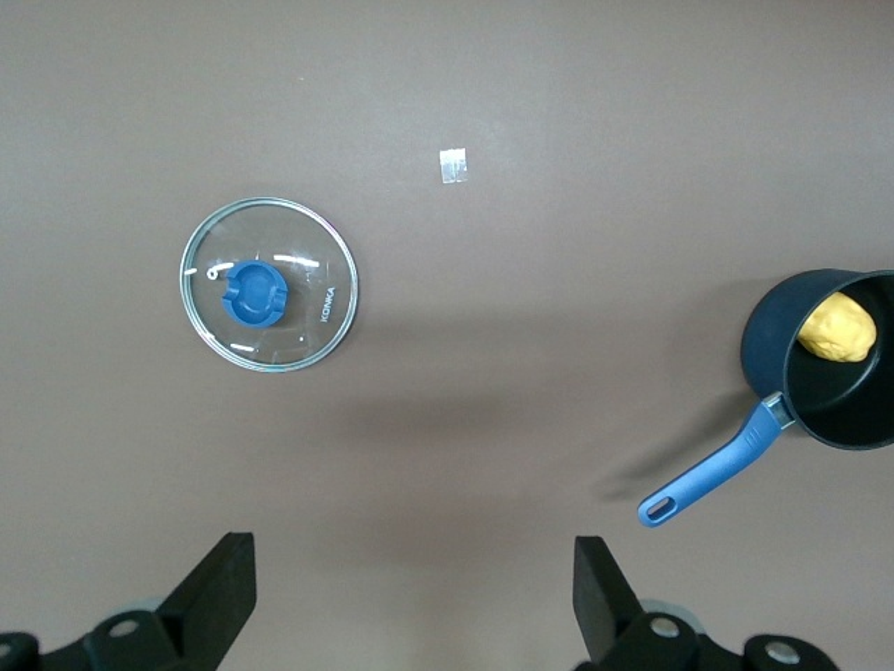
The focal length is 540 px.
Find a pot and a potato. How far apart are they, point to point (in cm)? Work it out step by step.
Pot: pixel (824, 364), depth ≈ 56.1 cm
Potato: pixel (837, 330), depth ≈ 51.9 cm
Difference in the image plane ≈ 3.8 cm
Depth difference = 56.1 - 51.9 = 4.2 cm
Total distance = √(difference in the image plane² + depth difference²) = √(3.8² + 4.2²) = 5.7 cm
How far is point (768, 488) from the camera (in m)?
0.605
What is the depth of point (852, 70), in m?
0.509
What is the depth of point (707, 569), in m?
0.625
